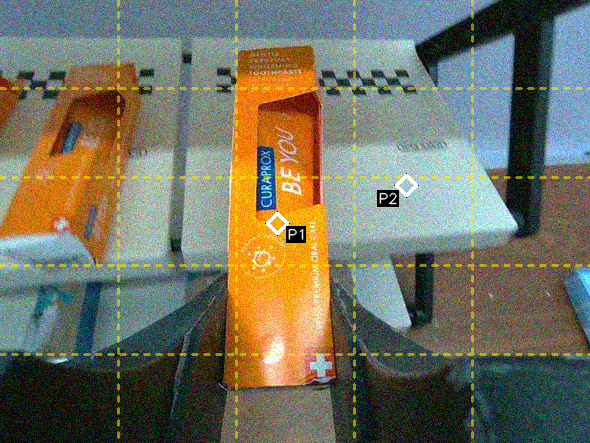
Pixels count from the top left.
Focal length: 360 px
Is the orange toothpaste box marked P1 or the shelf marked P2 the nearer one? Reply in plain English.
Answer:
From the camera's viewpoint, the closer of the orange toothpaste box marked P1 and the shelf marked P2 is the orange toothpaste box.
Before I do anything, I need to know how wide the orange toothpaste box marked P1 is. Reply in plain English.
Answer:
To grasp the orange toothpaste box marked P1, the gripper must open about 3.7 cm.
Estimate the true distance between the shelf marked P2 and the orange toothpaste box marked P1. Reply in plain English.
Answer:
Going straight from the shelf marked P2 to the orange toothpaste box marked P1 covers 15.7 cm.
